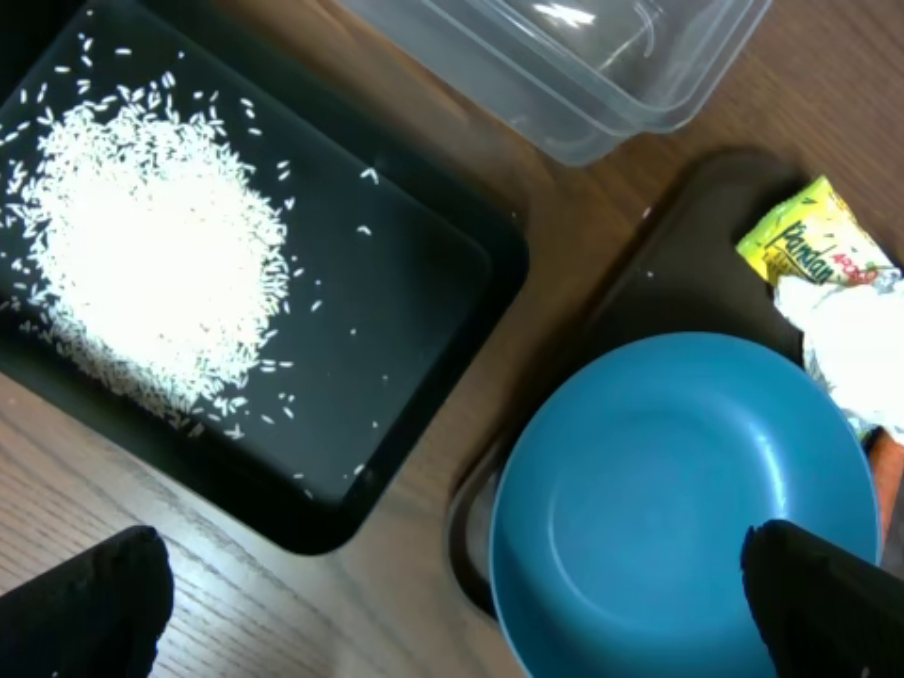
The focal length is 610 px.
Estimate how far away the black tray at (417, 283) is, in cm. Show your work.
True span ≈ 20.5 cm
Edges: (58, 405), (288, 60)
Span in pixels = √((288 − 58)² + (405 − 60)²) = 415 px
Depth = focal length × true span / span in pixels = 610 × 20.5 / 415 = 30.1 cm
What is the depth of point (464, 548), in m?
0.324
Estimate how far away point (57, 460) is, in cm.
29.8
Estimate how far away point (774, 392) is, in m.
0.319
